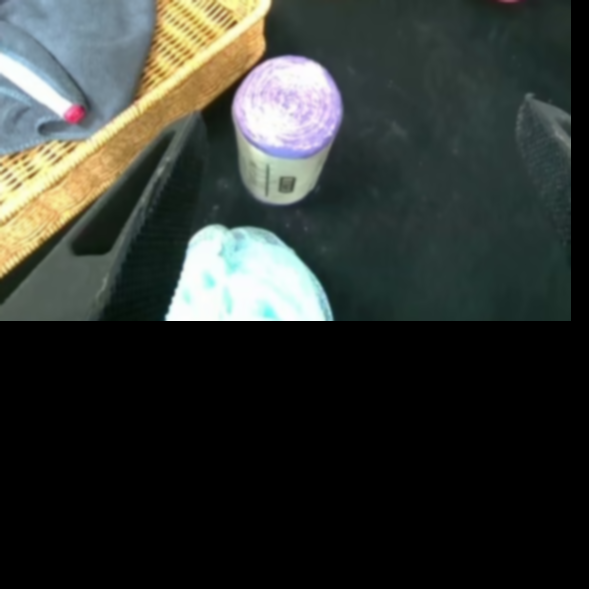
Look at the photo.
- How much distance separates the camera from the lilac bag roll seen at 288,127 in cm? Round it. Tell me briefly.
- Around 23 centimetres.
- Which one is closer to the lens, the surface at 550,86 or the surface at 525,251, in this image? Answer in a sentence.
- It looks like the surface at 525,251 is nearer.
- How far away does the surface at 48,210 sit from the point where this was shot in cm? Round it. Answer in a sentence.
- It's 29 centimetres away.
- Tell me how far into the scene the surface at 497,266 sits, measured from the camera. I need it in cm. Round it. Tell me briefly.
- Roughly 33 centimetres.
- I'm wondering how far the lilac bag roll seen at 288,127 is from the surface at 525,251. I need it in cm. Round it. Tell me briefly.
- About 24 centimetres, straight-line.
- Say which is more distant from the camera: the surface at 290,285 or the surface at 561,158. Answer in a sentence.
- That's the surface at 290,285.
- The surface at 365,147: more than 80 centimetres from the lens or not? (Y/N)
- N
